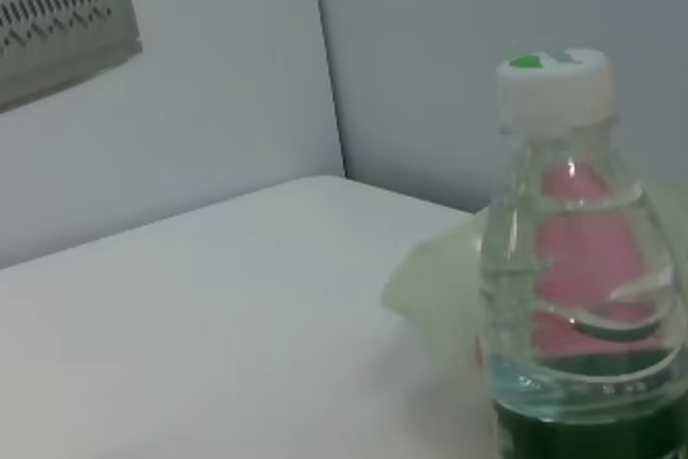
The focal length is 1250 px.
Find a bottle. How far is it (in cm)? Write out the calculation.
Position in the image: (585, 321)
Edges: (487, 320), (682, 302)
Size in pixels = sqrt((682 - 487)**2 + (320 - 302)**2) = 196 px
Real size ~ 5.6 cm
Distance from the camera = focal length * real size / size in pixels = 1250 * 5.6 / 196 = 35.7 cm
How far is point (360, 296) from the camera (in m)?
0.71
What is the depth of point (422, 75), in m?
0.89
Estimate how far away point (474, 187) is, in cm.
86.9
